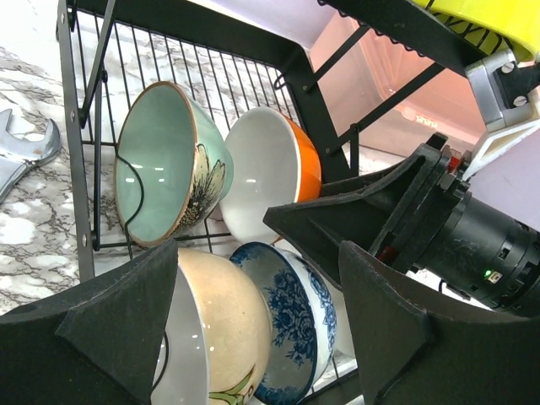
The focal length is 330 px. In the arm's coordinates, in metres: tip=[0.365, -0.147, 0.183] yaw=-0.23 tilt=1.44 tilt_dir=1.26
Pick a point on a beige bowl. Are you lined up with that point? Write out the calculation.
Beige bowl: at (233, 310)
Where the gripper would land if it went straight down: (211, 277)
Gap right in the picture ≈ 0.012 m
Gap up in the picture ≈ -0.018 m
Picture right, in the arm's axes = (cos(yaw), sin(yaw)) = (cos(-0.23), sin(-0.23)) = (0.974, -0.228)
Picture up, in the arm's axes = (-sin(yaw), cos(yaw)) = (0.228, 0.974)
Move = gap right * picture right + gap up * picture up = 0.012 * (0.974, -0.228) + (-0.018) * (0.228, 0.974) = (0.008, -0.020) m
Goal = tip + move = (0.365, -0.147) + (0.008, -0.020) = (0.373, -0.167) m
Length of the move = sqrt(0.008^2 + (-0.020)^2) = 0.022 m
Lined up (within 0.02 m)? 0.022 >= 0.02, so no
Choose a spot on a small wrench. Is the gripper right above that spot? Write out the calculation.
Small wrench: at (21, 155)
Where the gripper would land if it went straight down: (211, 277)
Gap right in the picture ≈ -0.123 m
Gap up in the picture ≈ 0.105 m
Picture right, in the arm's axes = (cos(yaw), sin(yaw)) = (cos(-0.23), sin(-0.23)) = (0.974, -0.228)
Picture up, in the arm's axes = (-sin(yaw), cos(yaw)) = (0.228, 0.974)
Move = gap right * picture right + gap up * picture up = -0.123 * (0.974, -0.228) + 0.105 * (0.228, 0.974) = (-0.096, 0.130) m
Goal = tip + move = (0.365, -0.147) + (-0.096, 0.130) = (0.269, -0.017) m
Length of the move = sqrt((-0.096)^2 + 0.130^2) = 0.162 m
Lined up (within 0.02 m)? 0.162 >= 0.02, so no
